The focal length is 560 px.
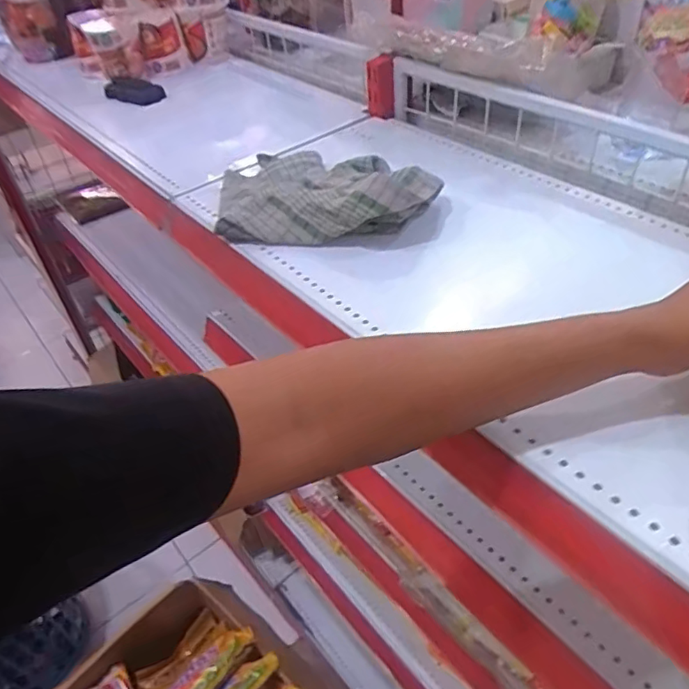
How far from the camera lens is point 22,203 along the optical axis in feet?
4.977

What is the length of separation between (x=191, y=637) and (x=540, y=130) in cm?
87.1

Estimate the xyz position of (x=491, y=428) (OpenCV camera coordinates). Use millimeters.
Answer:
(104, 59, 394)

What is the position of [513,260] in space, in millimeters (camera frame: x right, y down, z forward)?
(168, -84, 556)

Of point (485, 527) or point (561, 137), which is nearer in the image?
point (485, 527)

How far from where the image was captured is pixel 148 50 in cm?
100.8

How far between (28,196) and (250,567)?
112.9 centimetres

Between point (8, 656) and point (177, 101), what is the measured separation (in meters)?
1.155

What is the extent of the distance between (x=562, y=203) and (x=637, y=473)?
356 millimetres

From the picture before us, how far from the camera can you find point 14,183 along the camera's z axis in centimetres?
149.3

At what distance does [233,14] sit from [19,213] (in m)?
0.899

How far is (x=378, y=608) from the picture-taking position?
978mm

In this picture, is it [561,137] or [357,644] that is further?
[357,644]

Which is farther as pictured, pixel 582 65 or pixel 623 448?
pixel 582 65

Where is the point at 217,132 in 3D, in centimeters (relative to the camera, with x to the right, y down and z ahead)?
(-24.5, -40.6, 107.0)

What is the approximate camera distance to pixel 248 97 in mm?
1013

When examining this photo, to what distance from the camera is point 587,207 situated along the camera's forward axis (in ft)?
2.000

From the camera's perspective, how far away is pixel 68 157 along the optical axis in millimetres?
1489

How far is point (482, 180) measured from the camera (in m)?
0.653

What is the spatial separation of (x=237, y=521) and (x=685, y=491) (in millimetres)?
1204

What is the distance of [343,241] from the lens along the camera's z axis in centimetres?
58.8

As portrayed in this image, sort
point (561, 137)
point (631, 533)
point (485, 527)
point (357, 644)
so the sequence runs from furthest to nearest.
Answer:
1. point (357, 644)
2. point (561, 137)
3. point (485, 527)
4. point (631, 533)

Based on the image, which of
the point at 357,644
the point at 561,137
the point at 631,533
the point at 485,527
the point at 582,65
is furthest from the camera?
the point at 357,644
